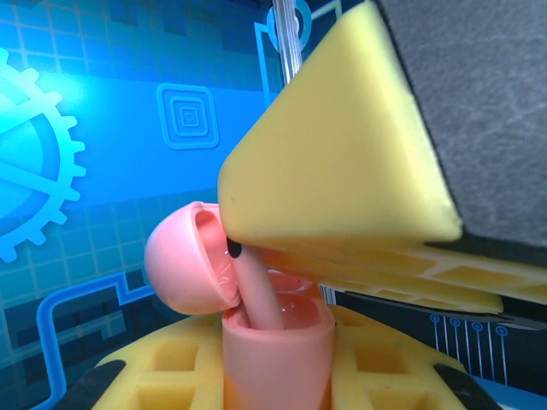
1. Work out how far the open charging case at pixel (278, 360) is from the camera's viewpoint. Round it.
0.06 m
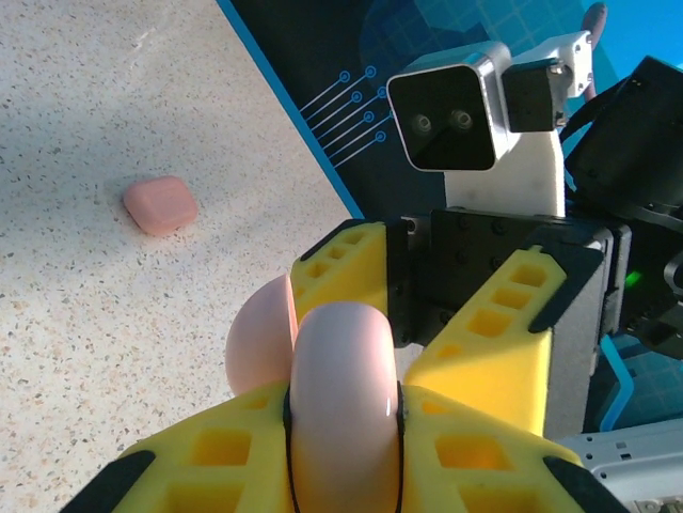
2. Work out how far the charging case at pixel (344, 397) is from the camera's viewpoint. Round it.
0.07 m
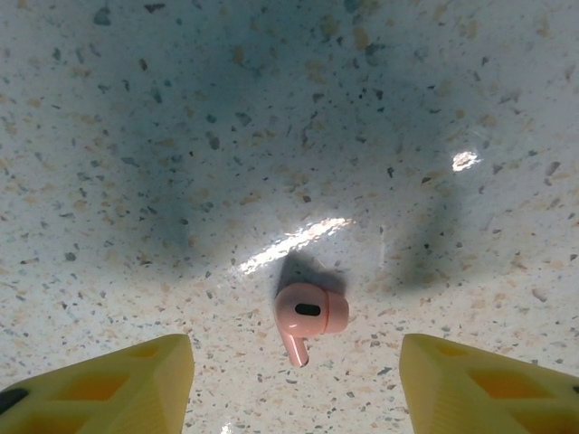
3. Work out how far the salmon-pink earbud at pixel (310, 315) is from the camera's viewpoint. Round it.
0.10 m
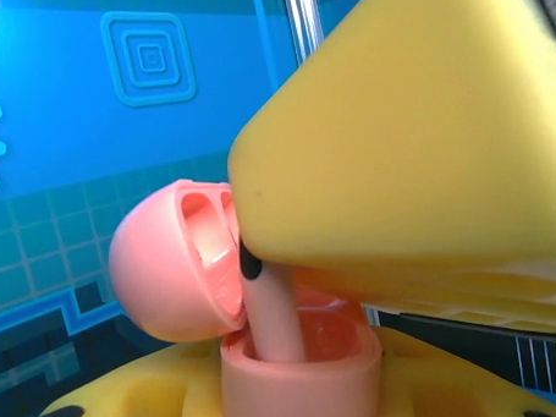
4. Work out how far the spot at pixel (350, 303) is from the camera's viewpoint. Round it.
0.08 m
